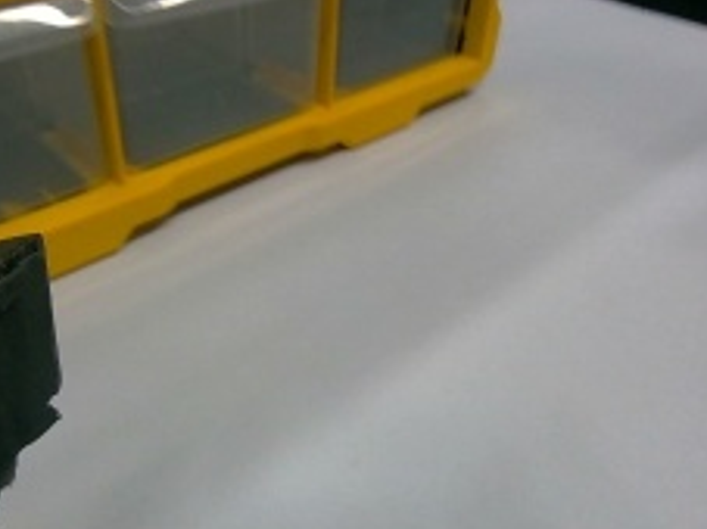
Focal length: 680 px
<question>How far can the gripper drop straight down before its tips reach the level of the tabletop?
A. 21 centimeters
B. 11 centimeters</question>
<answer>B.</answer>
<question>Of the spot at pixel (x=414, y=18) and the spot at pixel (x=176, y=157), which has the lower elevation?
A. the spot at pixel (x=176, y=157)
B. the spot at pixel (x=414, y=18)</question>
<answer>A.</answer>
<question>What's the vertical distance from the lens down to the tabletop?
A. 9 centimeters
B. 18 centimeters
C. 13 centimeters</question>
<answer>B.</answer>
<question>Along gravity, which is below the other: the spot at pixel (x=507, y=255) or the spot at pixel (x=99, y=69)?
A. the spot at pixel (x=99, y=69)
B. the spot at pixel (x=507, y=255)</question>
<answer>B.</answer>
